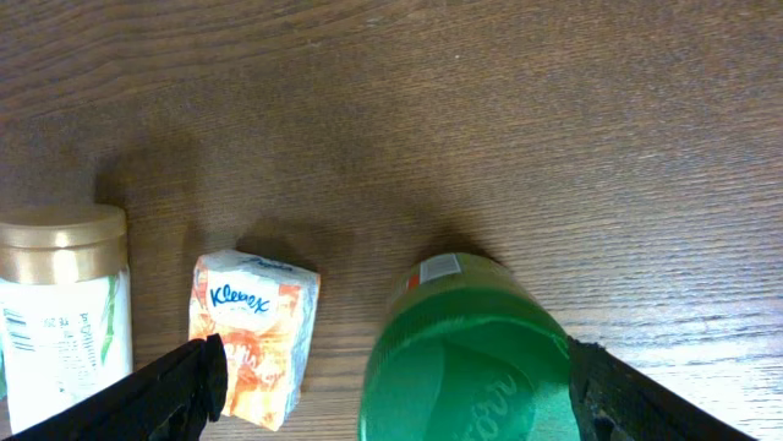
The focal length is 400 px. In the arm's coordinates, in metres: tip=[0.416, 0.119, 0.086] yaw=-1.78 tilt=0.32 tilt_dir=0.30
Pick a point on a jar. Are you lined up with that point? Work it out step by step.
Jar: pixel (64, 249)
Spot straight below the gripper: (393, 345)
Gap right in the image ≈ -0.150 m
Gap up in the image ≈ 0.010 m
Image right, in the arm's axes = (cos(yaw), sin(yaw)) = (cos(-1.78), sin(-1.78)) = (-0.208, -0.978)
Image up, in the arm's axes = (-sin(yaw), cos(yaw)) = (0.978, -0.208)
Move = gap right * image right + gap up * image up = -0.150 * (-0.208, -0.978) + 0.010 * (0.978, -0.208) = (0.041, 0.145) m
Target = tip + move = (0.416, 0.119) + (0.041, 0.145) = (0.457, 0.264) m
Length of the move = sqrt(0.041^2 + 0.145^2) = 0.151 m
Lined up (within 0.02 m)? 0.151 >= 0.02, so no
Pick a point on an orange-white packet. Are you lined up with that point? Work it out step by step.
Orange-white packet: pixel (253, 298)
Spot straight below the gripper: (393, 345)
Gap right in the image ≈ -0.070 m
Gap up in the image ≈ -0.012 m, ignoring height (the point only appears above the landing spot because of the viewpoint)
Image right, in the arm's axes = (cos(yaw), sin(yaw)) = (cos(-1.78), sin(-1.78)) = (-0.208, -0.978)
Image up, in the arm's axes = (-sin(yaw), cos(yaw)) = (0.978, -0.208)
Move = gap right * image right + gap up * image up = -0.070 * (-0.208, -0.978) + (-0.012) * (0.978, -0.208) = (0.003, 0.071) m
Target = tip + move = (0.416, 0.119) + (0.003, 0.071) = (0.419, 0.190) m
Length of the move = sqrt(0.003^2 + 0.071^2) = 0.071 m
Lined up (within 0.02 m)? 0.071 >= 0.02, so no
